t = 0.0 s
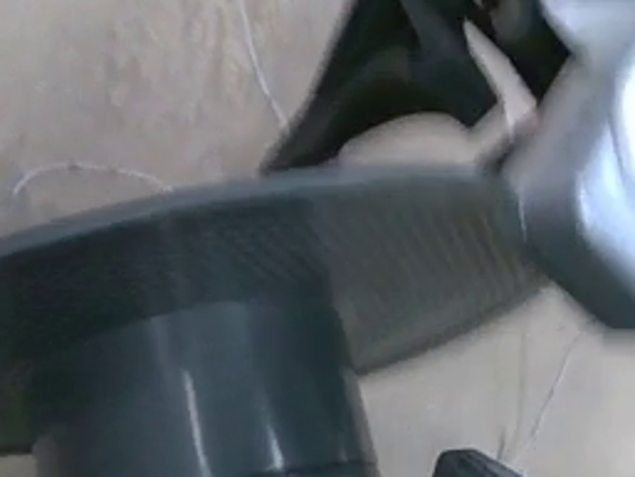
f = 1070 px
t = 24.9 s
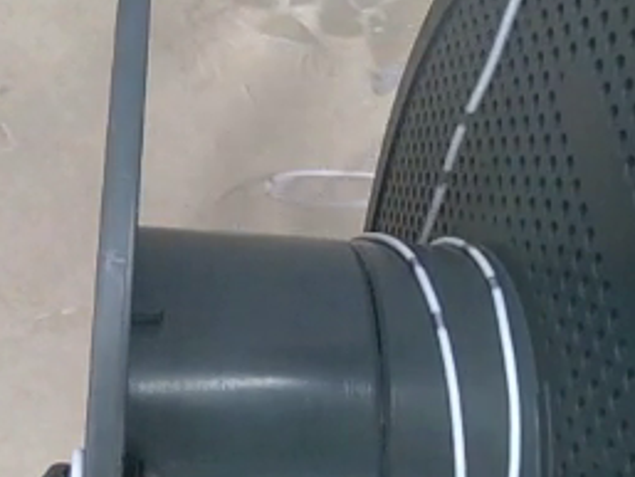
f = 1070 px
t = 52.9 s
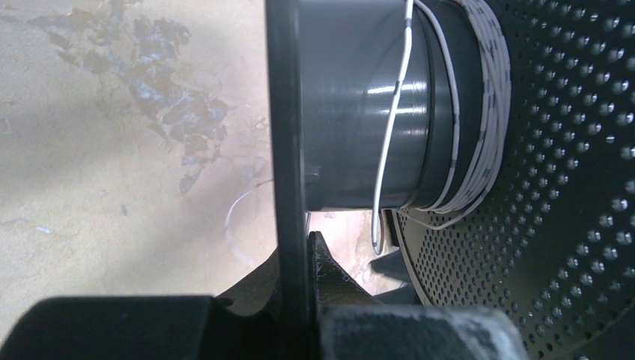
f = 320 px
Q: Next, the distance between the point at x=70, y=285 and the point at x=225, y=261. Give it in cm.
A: 13.7
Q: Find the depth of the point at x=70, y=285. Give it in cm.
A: 23.2
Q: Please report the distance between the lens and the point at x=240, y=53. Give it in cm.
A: 38.9
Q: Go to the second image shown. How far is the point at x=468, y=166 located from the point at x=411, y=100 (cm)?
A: 3.8
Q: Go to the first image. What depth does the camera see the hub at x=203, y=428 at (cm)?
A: 19.2
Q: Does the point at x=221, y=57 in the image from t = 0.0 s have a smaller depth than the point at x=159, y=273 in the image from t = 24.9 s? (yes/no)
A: No.
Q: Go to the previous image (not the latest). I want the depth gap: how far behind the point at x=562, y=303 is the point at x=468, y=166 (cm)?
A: 3.7
